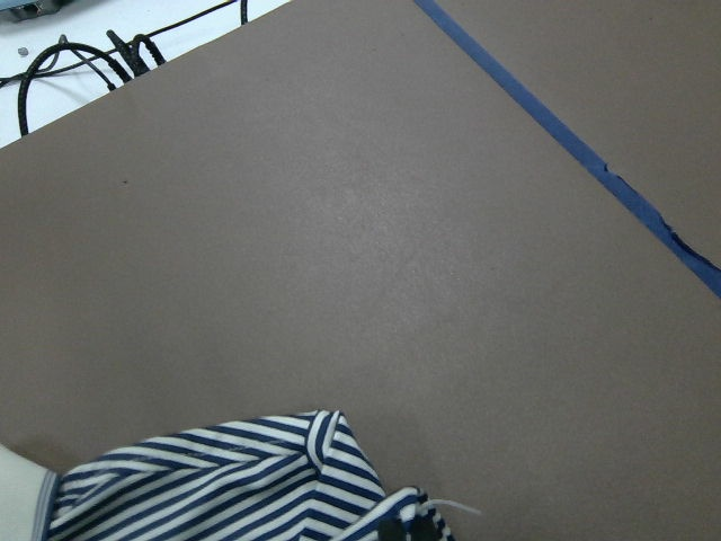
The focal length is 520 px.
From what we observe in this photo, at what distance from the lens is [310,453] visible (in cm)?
20.3

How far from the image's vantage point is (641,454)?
7.77 inches

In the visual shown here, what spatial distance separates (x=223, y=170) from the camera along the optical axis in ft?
0.957

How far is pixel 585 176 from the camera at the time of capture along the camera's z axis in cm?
25.8

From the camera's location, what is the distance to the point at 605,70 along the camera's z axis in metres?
0.287

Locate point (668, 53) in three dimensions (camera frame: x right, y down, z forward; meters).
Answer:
(0.169, -0.119, 0.287)

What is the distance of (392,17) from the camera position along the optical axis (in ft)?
1.085

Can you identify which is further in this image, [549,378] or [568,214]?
[568,214]

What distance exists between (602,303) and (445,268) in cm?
7.0

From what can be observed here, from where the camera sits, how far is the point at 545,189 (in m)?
0.257

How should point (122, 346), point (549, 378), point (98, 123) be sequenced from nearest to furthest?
point (549, 378) → point (122, 346) → point (98, 123)

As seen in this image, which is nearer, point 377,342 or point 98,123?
point 377,342

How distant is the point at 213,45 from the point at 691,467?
13.61 inches

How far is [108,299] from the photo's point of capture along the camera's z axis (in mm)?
262

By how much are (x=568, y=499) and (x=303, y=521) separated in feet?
0.325

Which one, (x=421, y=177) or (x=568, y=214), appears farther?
(x=421, y=177)

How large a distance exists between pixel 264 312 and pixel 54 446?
108mm

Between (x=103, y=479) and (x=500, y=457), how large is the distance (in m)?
0.162

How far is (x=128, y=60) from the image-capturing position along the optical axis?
369 millimetres

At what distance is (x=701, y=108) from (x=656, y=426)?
169 millimetres

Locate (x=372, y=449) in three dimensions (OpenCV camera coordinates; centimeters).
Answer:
(0.4, 7.3, 21.1)

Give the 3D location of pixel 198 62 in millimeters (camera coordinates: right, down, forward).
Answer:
(-106, -133, 337)

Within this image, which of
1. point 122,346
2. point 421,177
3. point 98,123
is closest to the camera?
point 122,346
